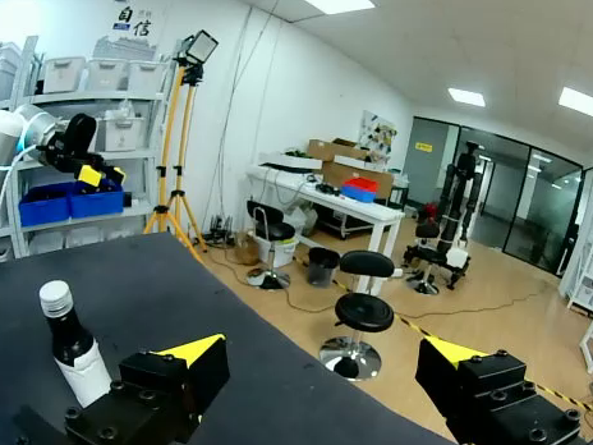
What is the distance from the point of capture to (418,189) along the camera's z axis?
5.274 meters

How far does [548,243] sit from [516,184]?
4.266ft

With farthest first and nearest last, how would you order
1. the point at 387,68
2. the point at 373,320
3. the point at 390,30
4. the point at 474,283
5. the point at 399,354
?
1. the point at 387,68
2. the point at 474,283
3. the point at 390,30
4. the point at 399,354
5. the point at 373,320

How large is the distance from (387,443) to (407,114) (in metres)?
5.719

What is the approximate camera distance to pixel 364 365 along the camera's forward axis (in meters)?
1.358

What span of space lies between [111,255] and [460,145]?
566.2 cm

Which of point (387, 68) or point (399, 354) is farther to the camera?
point (387, 68)

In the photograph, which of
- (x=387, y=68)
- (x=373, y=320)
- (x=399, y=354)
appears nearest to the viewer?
(x=373, y=320)

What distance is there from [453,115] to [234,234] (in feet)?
15.615

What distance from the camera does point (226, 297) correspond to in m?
0.573

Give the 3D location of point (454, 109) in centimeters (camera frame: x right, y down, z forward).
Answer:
(299.7, -231.9, 430.0)

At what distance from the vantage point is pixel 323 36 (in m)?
2.809

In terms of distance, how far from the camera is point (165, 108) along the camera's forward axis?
1.641m

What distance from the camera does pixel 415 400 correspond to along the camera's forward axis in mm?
1096

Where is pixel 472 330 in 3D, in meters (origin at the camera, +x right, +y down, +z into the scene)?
(1.424, 0.862, 1.724)

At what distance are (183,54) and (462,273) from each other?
333.1cm

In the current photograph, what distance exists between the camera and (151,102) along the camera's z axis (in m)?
1.863

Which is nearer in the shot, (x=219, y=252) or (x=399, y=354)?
(x=399, y=354)

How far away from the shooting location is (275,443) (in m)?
0.253

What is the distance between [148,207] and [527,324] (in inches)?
139.30

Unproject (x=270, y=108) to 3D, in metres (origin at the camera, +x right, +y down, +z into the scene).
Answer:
(-0.312, -1.276, 2.812)

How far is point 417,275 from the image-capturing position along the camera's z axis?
260.8 centimetres

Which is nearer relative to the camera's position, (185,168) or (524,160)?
(185,168)
